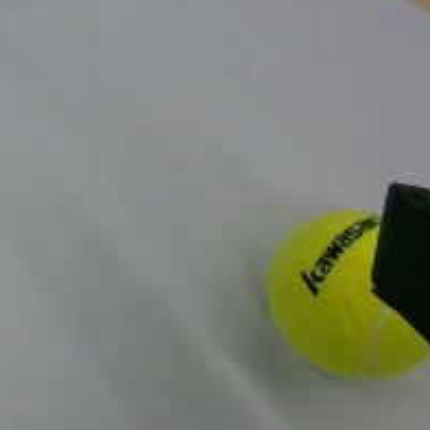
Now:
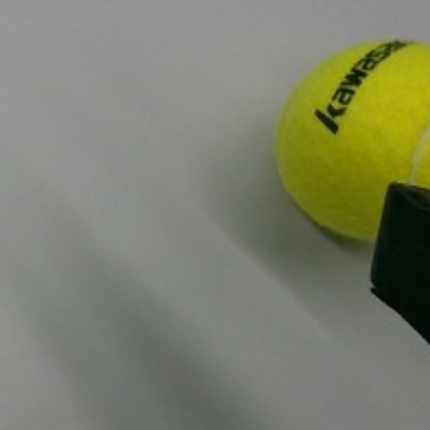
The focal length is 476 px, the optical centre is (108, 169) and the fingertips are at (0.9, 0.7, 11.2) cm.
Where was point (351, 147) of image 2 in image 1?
[327, 310]
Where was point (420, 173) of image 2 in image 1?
[378, 339]
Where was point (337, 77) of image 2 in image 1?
[320, 245]
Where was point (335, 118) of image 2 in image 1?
[316, 283]
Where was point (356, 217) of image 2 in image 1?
[330, 362]
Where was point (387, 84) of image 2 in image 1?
[357, 262]
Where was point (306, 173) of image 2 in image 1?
[292, 320]
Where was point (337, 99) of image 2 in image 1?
[318, 267]
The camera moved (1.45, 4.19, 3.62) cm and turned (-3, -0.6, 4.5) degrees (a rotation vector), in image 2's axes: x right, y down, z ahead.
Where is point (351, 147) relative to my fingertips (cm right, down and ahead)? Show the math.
Same point in image 1: (327, 310)
Lens distortion: small
Without the rotation = (327, 310) rotated by (3, 0.6, -4.5) degrees = (340, 266)
Disparity in y = 266 - 147 = 119 px
Pixels from centre = 266 - 169 = 97 px
Depth = (focal length · move down - pixels from centre · move ahead) / disparity = (476 · 4.19 - 97 · 3.62) / 119 = (1994.44 - 351.14) / 119 = 1643.3 / 119 = 13.8 cm
Right of the camera = (x - centre x) · depth / focal length = (351 - 108) · 13.8 / 476 = 7.0 cm
Down from the camera = (y - centre y) · depth / focal length = (147 - 169) · 13.8 / 476 = -0.6 cm
From the fingertips = (right, down, depth) - fingertips = (7.0, -0.6, 13.8) - (0.9, 0.7, 11.2) = (6.1, -1.3, 2.6) cm
Between the fingers? no
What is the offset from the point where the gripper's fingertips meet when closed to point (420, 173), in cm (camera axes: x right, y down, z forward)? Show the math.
Same point in image 1: (378, 339)
Lens distortion: small
Without the rotation = (378, 339) rotated by (3, 0.6, -4.5) degrees = (392, 291)
Disparity in y = 291 - 173 = 118 px
Pixels from centre = 291 - 169 = 122 px
Depth = (focal length · move down - pixels from centre · move ahead) / disparity = (476 · 4.19 - 122 · 3.62) / 118 = (1994.44 - 441.64) / 118 = 1552.8 / 118 = 13.2 cm
Right of the camera = (x - centre x) · depth / focal length = (420 - 108) · 13.2 / 476 = 8.7 cm
Down from the camera = (y - centre y) · depth / focal length = (173 - 169) · 13.2 / 476 = 0.1 cm
From the fingertips = (right, down, depth) - fingertips = (8.7, 0.1, 13.2) - (0.9, 0.7, 11.2) = (7.8, -0.6, 2.0) cm
Between the fingers? no
